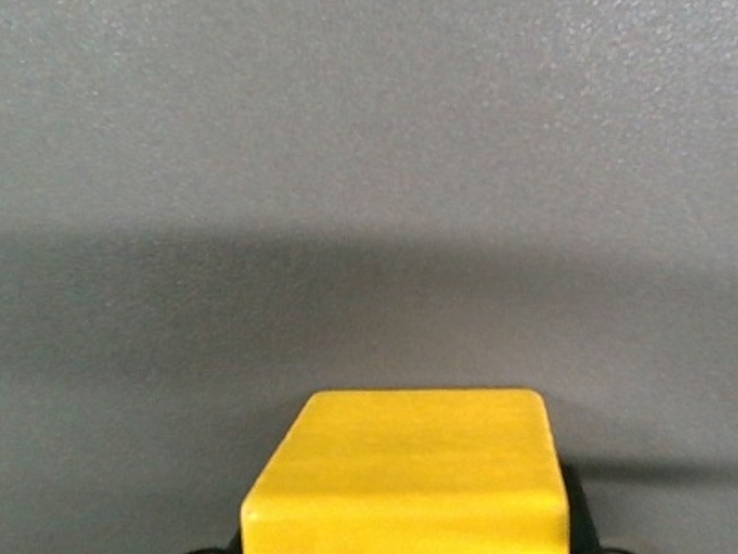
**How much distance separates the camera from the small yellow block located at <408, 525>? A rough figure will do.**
10 centimetres

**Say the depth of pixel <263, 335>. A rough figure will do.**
15 centimetres

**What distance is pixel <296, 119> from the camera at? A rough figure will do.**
15 centimetres

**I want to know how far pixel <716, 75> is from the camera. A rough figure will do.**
13 centimetres

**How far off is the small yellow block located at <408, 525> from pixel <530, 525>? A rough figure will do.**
2 centimetres

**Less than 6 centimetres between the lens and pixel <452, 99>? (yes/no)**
no

